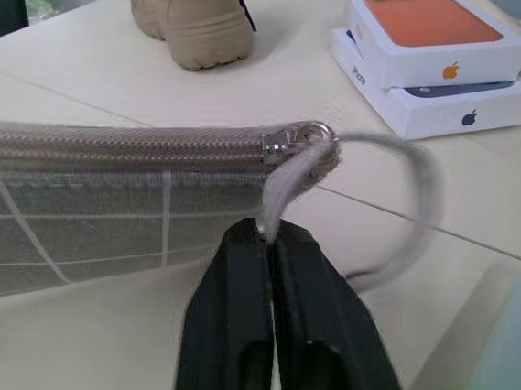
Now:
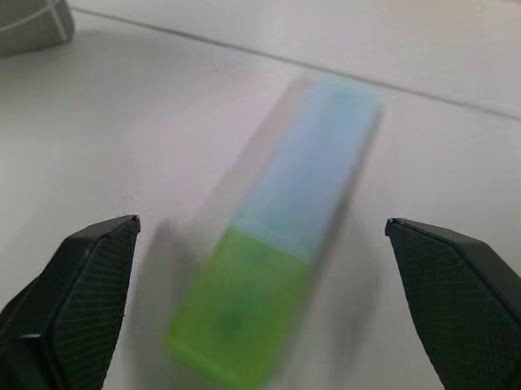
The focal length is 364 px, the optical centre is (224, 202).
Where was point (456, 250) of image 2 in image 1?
on the gripper
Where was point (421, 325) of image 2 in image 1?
on the gripper
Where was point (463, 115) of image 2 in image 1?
out of view
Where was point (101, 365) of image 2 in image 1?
on the gripper
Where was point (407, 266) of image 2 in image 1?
on the gripper
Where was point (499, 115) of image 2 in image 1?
out of view
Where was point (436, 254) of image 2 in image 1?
on the gripper
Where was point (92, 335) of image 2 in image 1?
on the gripper
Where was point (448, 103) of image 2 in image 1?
out of view
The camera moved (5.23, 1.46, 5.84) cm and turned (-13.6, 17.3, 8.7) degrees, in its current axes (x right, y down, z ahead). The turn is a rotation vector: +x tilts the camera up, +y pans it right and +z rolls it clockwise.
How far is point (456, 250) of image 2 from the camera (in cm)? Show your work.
In image 1: it moves with the camera, so can't triangulate
Depth ≈ 7.2 cm
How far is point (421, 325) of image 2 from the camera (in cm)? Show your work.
In image 1: it moves with the camera, so can't triangulate
Depth ≈ 8.1 cm
